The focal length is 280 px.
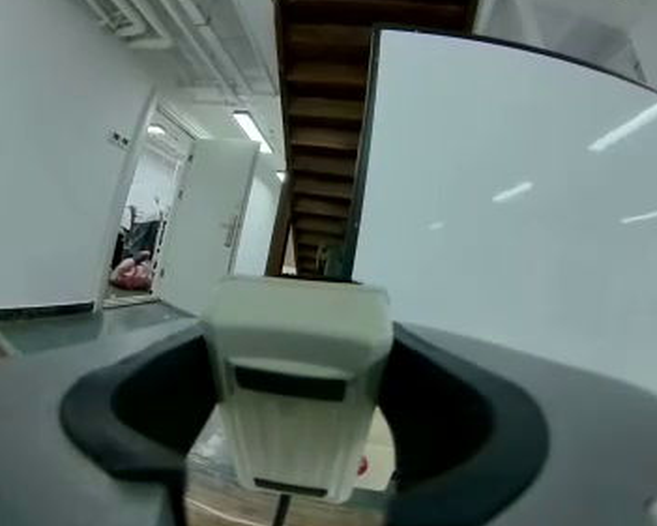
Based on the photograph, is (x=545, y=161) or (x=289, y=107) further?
(x=289, y=107)

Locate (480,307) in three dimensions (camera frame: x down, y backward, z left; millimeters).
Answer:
(84, -469, -255)

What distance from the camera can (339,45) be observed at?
57.78 inches

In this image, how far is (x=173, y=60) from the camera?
2.039 meters

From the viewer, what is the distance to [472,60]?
462mm

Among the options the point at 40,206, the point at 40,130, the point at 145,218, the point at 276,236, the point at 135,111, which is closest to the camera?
the point at 40,130

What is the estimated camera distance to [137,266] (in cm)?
312.8

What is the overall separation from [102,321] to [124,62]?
2.166m

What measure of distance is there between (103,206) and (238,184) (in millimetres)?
1370

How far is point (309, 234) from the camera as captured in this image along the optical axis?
10.539 ft

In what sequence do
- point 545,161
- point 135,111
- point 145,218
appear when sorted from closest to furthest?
point 545,161
point 135,111
point 145,218

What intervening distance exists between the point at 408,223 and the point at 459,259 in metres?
0.105

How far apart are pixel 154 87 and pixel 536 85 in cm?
285.9

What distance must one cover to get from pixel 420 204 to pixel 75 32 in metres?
2.390

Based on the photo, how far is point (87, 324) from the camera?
179.1cm

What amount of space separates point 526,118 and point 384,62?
31.3 centimetres

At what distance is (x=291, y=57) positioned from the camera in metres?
1.632

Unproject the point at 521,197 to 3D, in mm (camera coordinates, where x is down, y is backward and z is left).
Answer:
(-101, -461, -354)

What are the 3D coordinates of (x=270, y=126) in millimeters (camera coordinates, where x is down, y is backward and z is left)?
(-1729, -3263, 738)

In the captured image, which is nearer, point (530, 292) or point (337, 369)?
point (337, 369)

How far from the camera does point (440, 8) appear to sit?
46.13 inches

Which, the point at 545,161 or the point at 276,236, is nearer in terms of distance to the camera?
the point at 545,161

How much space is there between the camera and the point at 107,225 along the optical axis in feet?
6.548
